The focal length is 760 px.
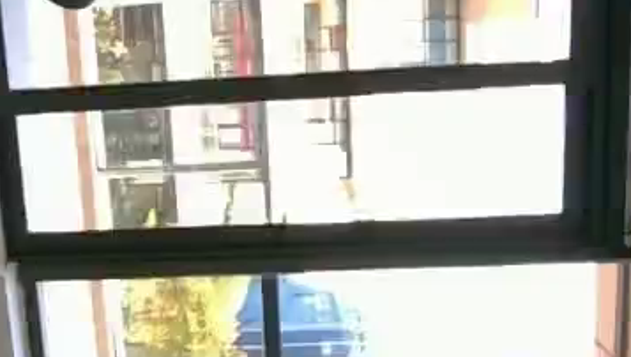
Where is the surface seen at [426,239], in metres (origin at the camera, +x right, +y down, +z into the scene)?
(0.288, 0.163, 2.129)

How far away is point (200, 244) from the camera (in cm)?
213.0

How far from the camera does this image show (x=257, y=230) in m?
2.13

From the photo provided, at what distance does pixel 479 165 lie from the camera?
2120mm

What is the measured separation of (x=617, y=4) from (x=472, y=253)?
0.71m

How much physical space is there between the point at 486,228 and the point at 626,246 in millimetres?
342

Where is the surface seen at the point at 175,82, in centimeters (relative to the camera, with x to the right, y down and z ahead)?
(-38.7, -26.5, 204.5)

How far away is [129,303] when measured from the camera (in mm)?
2239

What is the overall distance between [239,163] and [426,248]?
55.4 centimetres

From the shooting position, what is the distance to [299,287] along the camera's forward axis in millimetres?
2221

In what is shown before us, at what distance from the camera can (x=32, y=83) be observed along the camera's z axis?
2029mm

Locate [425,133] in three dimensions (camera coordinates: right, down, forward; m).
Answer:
(0.282, -0.122, 2.101)

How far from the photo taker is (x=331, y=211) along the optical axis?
213.5cm

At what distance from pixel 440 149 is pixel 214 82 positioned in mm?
633

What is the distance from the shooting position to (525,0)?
6.518 feet

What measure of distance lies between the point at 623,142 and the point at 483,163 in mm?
334

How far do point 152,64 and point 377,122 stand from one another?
24.81 inches

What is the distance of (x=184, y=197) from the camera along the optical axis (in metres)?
2.12
